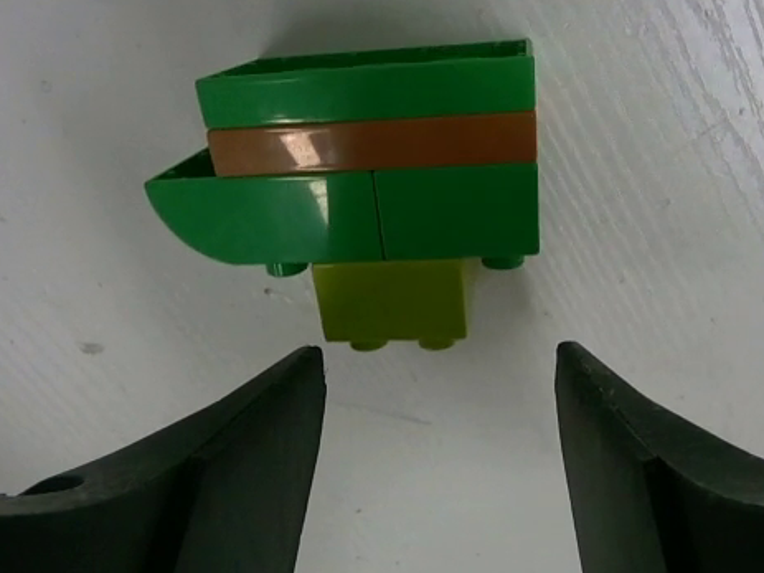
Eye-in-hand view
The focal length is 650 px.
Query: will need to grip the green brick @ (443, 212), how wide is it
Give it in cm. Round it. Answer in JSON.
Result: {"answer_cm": 2}
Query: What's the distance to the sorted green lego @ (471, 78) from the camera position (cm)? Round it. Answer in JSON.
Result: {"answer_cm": 12}
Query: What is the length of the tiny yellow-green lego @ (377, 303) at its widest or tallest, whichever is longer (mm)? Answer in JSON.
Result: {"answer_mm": 32}
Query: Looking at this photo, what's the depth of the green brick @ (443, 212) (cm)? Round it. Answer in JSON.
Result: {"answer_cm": 13}
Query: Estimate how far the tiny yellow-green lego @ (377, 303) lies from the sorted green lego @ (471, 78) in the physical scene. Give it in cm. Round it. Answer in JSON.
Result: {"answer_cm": 5}
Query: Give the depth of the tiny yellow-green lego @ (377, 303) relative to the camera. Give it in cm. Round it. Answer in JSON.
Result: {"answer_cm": 14}
